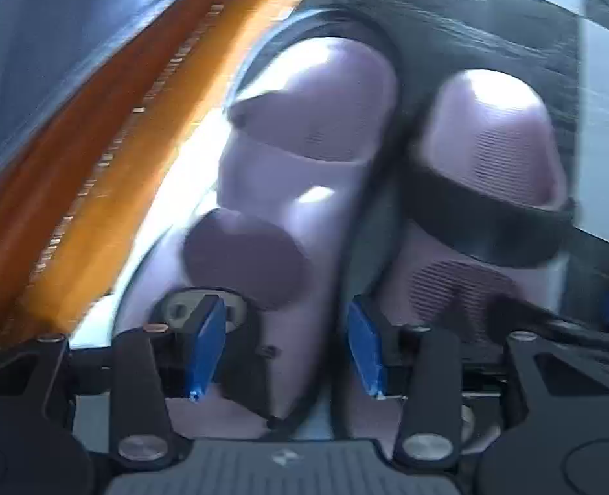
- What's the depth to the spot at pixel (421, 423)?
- I'd estimate 2.7 inches.
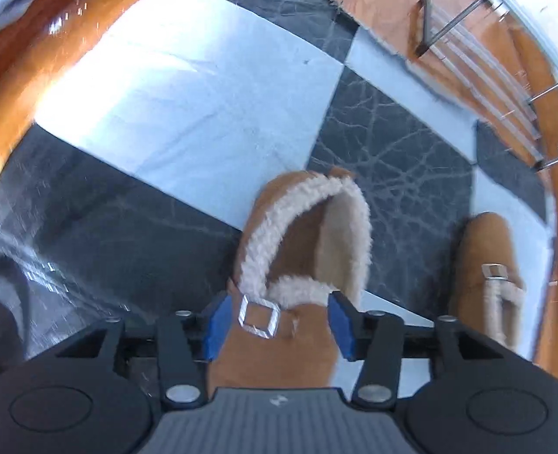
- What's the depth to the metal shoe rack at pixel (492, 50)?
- I'd estimate 26.0 inches.
